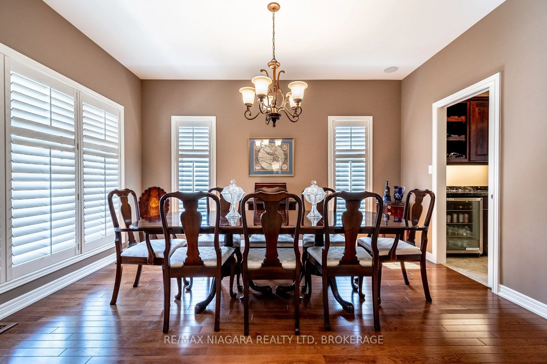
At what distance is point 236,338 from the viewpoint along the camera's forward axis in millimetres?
1746

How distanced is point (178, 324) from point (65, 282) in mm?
1607

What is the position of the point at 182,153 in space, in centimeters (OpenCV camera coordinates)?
(-154, -49, 426)

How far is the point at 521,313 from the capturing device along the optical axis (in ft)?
6.78

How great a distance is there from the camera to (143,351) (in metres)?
1.61

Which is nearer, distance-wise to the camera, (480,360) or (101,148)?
(480,360)

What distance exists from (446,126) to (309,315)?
3.05 meters

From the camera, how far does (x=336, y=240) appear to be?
262 cm

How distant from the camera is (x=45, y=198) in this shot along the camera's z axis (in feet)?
7.69

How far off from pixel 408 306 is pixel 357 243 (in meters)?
0.65

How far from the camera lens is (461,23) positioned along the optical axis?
272 cm

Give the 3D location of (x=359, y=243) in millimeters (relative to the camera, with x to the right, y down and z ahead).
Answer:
(833, 590, 2422)

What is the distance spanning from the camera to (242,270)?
2.12 meters

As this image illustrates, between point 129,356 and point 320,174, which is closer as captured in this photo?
point 129,356

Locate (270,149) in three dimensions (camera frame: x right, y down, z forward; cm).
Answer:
(-4, -55, 425)

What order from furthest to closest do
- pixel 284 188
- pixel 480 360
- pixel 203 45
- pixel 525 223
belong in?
pixel 284 188
pixel 203 45
pixel 525 223
pixel 480 360

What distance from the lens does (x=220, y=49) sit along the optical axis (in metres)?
3.26

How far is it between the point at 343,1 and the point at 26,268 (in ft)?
12.3

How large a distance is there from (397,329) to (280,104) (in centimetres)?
340

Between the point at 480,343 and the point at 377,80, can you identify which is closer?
the point at 480,343

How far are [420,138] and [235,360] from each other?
12.1 ft

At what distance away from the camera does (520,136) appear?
224 cm

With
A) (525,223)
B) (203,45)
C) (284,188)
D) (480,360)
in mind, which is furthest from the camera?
(284,188)
